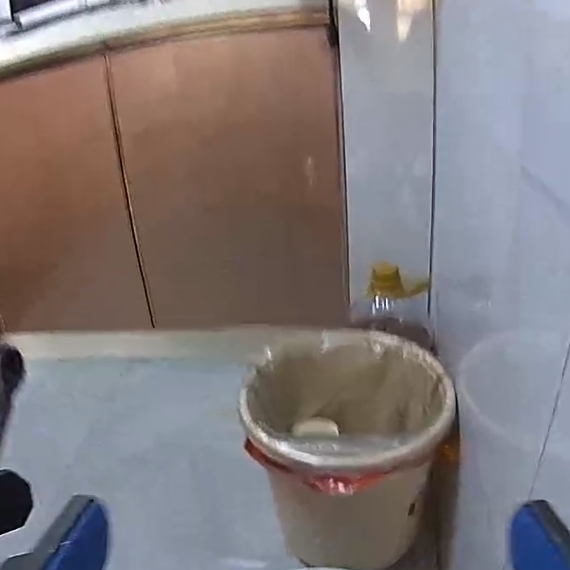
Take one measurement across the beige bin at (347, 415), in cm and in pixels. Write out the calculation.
Real size ≈ 35.3 cm
Edges: (298, 558), (370, 332)
Size in pixels = √((370 − 298)² + (558 − 332)²) = 237 px
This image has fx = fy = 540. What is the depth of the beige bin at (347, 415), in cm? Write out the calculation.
Distance = focal length × real size ÷ size in pixels = 540 × 35.3 ÷ 237 = 80.4 cm
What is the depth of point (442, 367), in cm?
71.3
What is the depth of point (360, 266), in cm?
92.0
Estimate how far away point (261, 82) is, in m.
0.91
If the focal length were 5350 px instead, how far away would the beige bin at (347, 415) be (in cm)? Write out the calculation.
Distance = focal length × real size ÷ size in pixels = 5350 × 35.3 ÷ 237 = 796.9 cm
